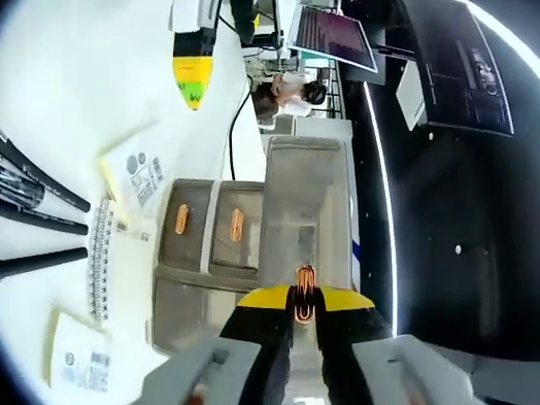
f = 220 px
real distance point (159, 325) to point (416, 86) ... 363 centimetres.
sensor-to-point (416, 86) distance ... 233 centimetres.
far object point (232, 68) vs point (416, 170) ... Point (416, 170).
more distant of point (159, 325) / point (292, 175) ... Point (159, 325).
point (436, 163) minus point (215, 195) depth ... 209 centimetres.
point (416, 170)–point (232, 68) distance ... 342 centimetres.
